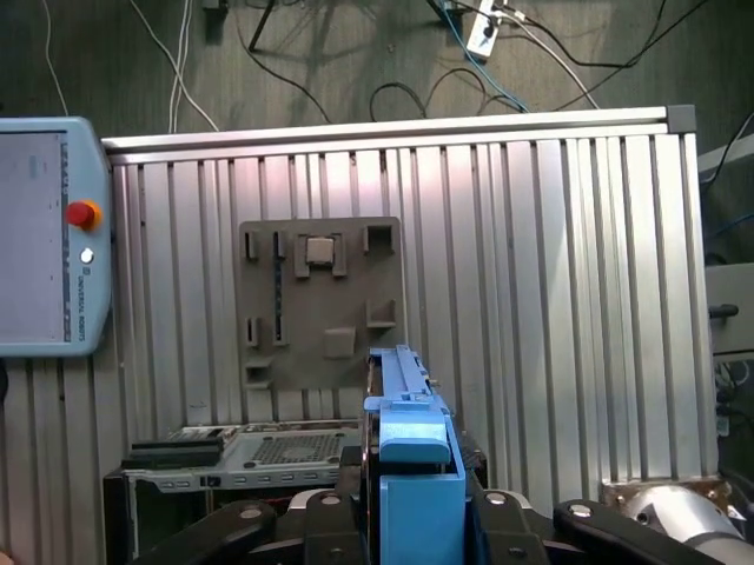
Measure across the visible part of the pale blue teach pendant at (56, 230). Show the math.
True size ≈ 29.5 cm
Edge pixels: (56, 118), (56, 357)
Apparent size = 357 - 118 = 239 px
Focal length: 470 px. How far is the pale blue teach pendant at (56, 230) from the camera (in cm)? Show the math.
Distance from the camera = focal length * true size / apparent size = 470 * 29.5 / 239 = 58.0 cm
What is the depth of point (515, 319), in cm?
61.3
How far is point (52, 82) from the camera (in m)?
1.46
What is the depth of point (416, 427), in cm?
12.7
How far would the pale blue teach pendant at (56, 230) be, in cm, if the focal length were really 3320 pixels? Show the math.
Distance from the camera = focal length * true size / apparent size = 3320 * 29.5 / 239 = 409.8 cm
